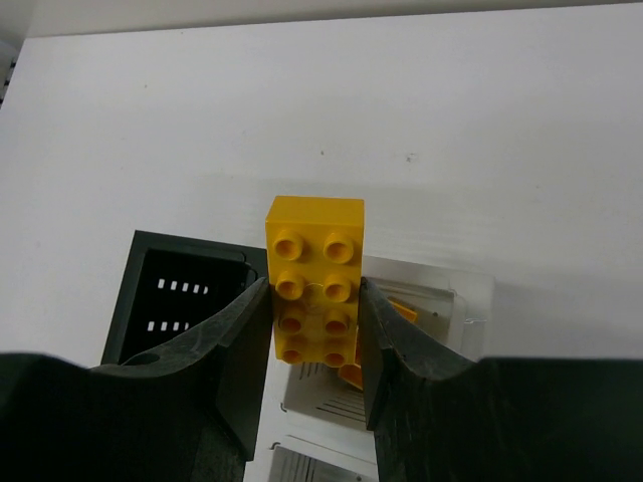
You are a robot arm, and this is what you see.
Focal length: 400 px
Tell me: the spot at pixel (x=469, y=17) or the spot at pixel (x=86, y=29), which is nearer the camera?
spot at pixel (x=469, y=17)

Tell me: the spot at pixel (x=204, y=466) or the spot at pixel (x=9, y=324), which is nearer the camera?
spot at pixel (x=204, y=466)

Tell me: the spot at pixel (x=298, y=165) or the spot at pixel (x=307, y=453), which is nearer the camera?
spot at pixel (x=307, y=453)

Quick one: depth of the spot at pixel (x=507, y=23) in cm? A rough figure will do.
34

